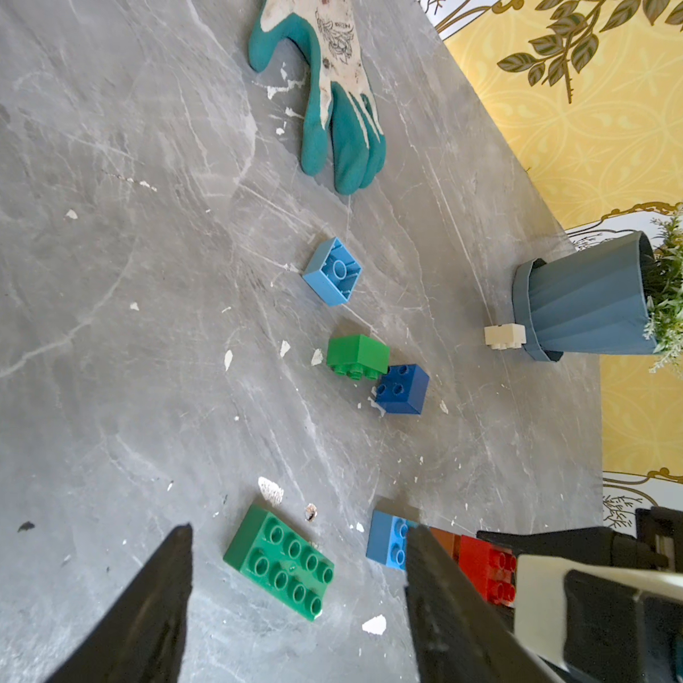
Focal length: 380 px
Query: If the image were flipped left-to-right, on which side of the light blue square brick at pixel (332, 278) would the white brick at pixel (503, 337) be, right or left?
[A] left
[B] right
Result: A
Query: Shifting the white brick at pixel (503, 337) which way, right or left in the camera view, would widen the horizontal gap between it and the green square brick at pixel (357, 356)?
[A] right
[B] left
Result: A
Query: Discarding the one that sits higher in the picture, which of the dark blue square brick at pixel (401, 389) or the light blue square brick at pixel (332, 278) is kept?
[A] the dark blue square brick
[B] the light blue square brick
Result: A
